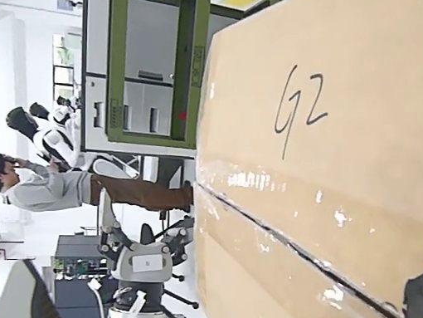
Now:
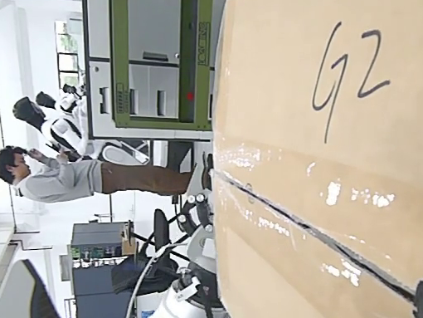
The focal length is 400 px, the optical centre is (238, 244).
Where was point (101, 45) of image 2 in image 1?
[98, 61]
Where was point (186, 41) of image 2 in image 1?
[181, 62]
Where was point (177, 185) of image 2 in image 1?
[165, 201]
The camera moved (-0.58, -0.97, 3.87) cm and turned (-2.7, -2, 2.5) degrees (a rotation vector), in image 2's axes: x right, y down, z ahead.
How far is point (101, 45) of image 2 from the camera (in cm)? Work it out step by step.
In image 1: (98, 61)
Lens distortion: too large to triangulate
Depth ≈ 167.4 cm
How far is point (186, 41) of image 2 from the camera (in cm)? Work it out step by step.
In image 1: (181, 62)
Lens distortion: too large to triangulate
Depth ≈ 168.6 cm
